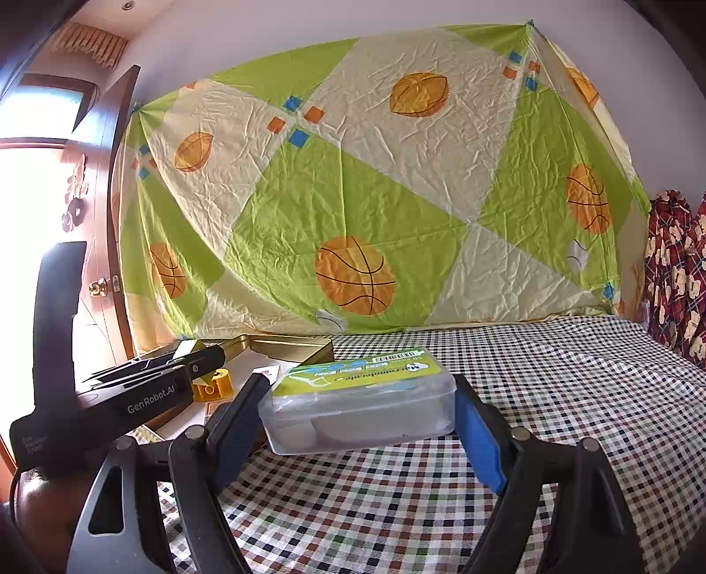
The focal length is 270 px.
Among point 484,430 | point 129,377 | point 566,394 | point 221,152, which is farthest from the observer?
point 221,152

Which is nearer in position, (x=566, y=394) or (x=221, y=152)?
(x=566, y=394)

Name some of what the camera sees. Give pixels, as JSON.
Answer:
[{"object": "clear plastic box", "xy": [360, 405]}]

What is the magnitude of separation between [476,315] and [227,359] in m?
0.480

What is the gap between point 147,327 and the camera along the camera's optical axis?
2.185ft

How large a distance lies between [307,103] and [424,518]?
0.687 metres

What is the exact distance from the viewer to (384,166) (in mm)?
474

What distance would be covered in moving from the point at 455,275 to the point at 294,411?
18.11 inches

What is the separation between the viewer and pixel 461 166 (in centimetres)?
44.9

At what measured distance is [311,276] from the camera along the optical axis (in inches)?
21.28

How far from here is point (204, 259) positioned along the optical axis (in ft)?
1.952

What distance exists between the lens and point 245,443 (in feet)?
0.272

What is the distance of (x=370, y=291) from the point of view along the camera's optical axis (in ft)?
1.723

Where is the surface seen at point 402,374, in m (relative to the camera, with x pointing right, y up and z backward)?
(0.018, -0.028, -0.103)

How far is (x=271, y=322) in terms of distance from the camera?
0.609 meters

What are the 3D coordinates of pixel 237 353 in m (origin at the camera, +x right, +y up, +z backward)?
(-0.218, -0.091, -0.457)

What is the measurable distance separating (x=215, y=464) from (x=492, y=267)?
527mm

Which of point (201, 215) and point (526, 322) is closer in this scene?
point (526, 322)
